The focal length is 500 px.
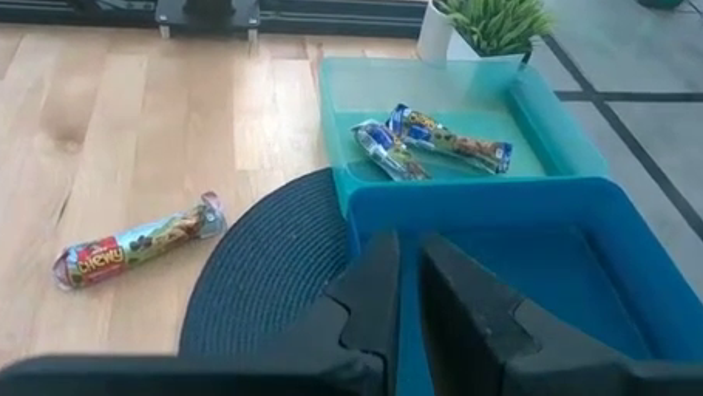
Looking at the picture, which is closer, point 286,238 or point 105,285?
point 105,285

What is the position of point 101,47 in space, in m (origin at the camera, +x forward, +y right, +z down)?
(0.600, -0.305, -0.184)

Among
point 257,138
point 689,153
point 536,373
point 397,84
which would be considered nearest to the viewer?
point 536,373

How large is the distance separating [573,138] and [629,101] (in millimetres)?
2370

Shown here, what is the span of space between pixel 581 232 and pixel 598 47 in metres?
2.847

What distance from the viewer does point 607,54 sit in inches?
111.28

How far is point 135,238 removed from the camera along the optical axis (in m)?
0.399

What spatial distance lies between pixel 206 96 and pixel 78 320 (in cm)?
28.6

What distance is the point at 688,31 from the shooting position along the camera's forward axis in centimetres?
324.0

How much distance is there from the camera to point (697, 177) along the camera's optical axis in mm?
2162

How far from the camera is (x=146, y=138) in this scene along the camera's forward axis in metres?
0.510

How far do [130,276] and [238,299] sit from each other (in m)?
0.090

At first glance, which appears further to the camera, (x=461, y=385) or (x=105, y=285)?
(x=105, y=285)

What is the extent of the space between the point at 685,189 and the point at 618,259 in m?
2.017

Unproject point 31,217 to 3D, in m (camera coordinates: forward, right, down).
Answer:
(0.427, -0.273, 0.016)

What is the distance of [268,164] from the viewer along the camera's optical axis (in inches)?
20.14

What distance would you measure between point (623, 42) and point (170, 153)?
321.3 cm

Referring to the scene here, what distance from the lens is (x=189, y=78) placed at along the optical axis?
0.586 meters

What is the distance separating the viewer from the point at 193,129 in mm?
529

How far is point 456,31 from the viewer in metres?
0.603

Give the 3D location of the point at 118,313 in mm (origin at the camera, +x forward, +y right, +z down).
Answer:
(383, -178, 87)

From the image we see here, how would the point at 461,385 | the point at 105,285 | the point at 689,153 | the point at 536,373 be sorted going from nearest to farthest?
the point at 536,373, the point at 461,385, the point at 105,285, the point at 689,153

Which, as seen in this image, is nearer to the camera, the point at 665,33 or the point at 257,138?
the point at 257,138
